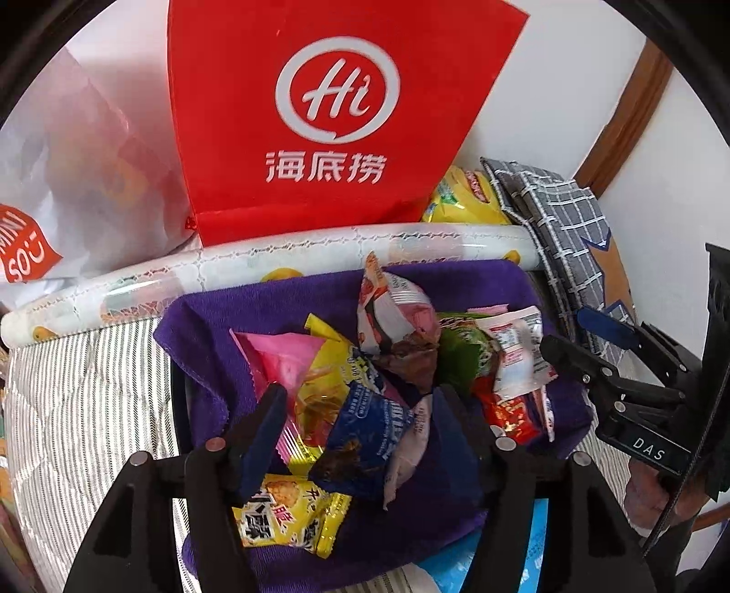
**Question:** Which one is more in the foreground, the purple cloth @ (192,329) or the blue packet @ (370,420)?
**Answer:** the blue packet

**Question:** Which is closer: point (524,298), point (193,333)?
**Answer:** Point (193,333) is closer.

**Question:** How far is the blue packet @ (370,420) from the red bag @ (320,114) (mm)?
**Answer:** About 193 mm.

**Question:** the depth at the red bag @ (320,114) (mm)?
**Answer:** Its depth is about 155 mm.

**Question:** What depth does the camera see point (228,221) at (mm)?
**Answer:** Around 215 mm.

